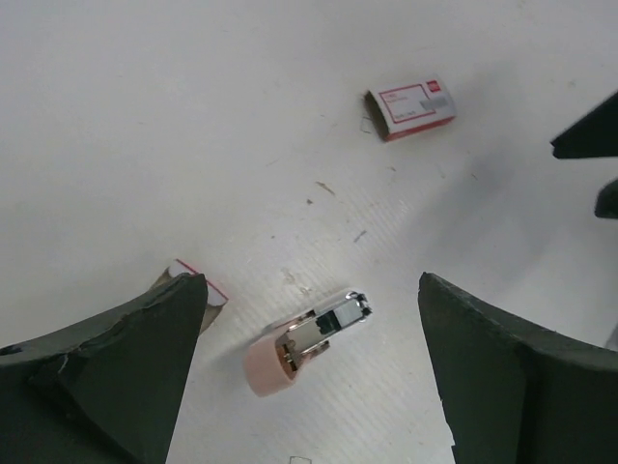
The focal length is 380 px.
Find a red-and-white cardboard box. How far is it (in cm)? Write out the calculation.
Pixel: (408, 108)
Endpoints: (404, 84), (418, 131)
Apparent span = √((418 - 404)² + (131 - 84)²) = 49 px
Real span ≈ 3.8 cm
Depth = focal length · real span / apparent span = 380 · 3.8 / 49 = 29.5 cm
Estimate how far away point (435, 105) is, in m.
0.293
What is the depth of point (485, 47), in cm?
34.6
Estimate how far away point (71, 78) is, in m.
0.231
